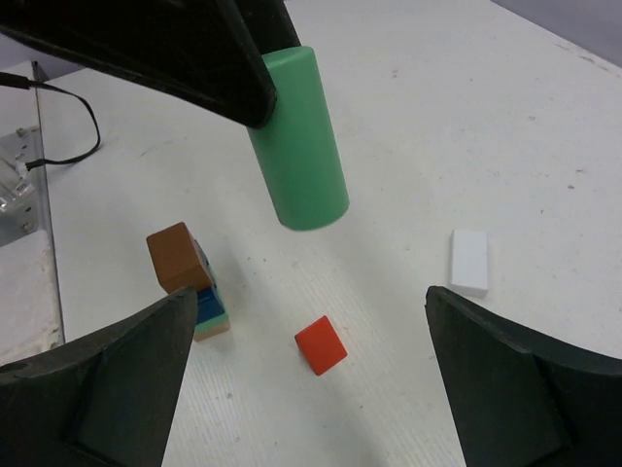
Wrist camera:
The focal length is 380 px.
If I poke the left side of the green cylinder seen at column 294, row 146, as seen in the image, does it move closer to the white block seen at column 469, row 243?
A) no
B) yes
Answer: B
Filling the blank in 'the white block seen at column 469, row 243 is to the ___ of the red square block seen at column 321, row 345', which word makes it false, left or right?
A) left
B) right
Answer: A
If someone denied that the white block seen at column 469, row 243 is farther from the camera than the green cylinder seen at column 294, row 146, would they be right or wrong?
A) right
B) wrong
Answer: B
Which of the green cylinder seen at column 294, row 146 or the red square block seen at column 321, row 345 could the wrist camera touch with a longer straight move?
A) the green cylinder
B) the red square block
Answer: B
